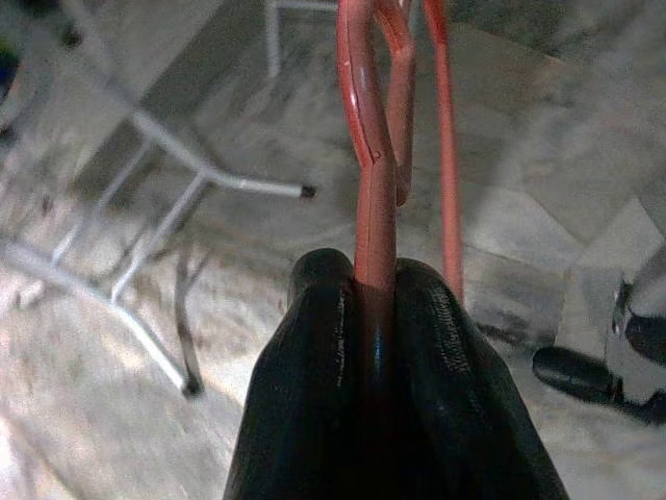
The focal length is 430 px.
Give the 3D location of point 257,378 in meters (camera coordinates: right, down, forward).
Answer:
(-0.011, 0.019, 0.062)

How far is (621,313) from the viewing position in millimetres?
419

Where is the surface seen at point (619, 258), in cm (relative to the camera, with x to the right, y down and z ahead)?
(52.4, 1.7, 75.7)

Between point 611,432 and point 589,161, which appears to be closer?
point 611,432

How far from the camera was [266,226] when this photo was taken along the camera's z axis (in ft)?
3.18

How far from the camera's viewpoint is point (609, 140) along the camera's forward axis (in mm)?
884

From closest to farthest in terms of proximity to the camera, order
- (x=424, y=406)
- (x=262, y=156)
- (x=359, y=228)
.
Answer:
1. (x=424, y=406)
2. (x=359, y=228)
3. (x=262, y=156)

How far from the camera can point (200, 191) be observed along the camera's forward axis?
107.6 centimetres

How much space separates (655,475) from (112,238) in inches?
46.43

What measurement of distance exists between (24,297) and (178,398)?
532mm

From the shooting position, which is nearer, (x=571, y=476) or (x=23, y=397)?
(x=571, y=476)

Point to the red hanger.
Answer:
(366, 166)

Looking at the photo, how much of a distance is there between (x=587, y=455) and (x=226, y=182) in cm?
82.1

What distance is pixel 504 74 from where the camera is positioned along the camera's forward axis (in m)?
1.03

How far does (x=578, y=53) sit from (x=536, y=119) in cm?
23.1

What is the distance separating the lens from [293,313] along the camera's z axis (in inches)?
2.72

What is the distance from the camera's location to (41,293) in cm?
103.8

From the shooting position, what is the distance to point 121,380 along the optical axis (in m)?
0.88
